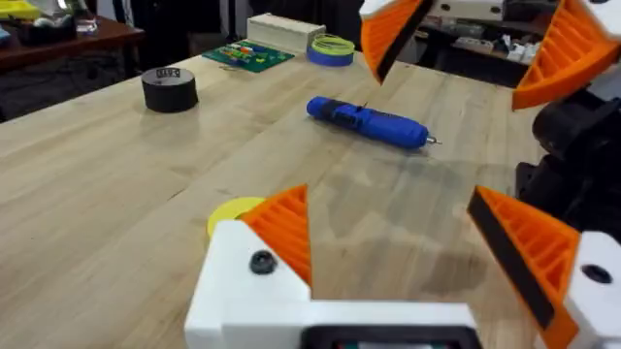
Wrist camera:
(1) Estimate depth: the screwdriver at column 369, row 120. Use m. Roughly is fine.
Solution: Relative to the camera, the screwdriver at column 369, row 120 sits at a depth of 0.56 m.
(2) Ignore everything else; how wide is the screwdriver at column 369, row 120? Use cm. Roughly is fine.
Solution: The breadth of the screwdriver at column 369, row 120 is about 5 cm.
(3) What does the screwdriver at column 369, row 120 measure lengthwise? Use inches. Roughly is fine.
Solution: Taking its longest dimension, the screwdriver at column 369, row 120 measures about 9 in.
